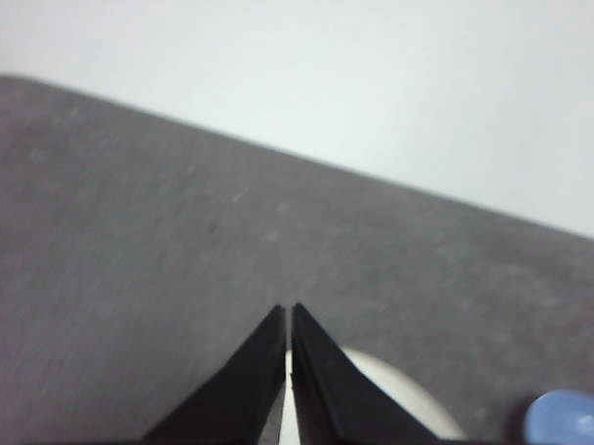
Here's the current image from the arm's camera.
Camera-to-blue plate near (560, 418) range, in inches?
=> 16.9
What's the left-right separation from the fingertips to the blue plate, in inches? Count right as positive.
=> 10.3
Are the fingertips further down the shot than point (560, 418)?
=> no
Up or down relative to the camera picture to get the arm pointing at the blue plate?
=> down
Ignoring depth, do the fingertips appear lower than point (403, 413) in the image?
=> no
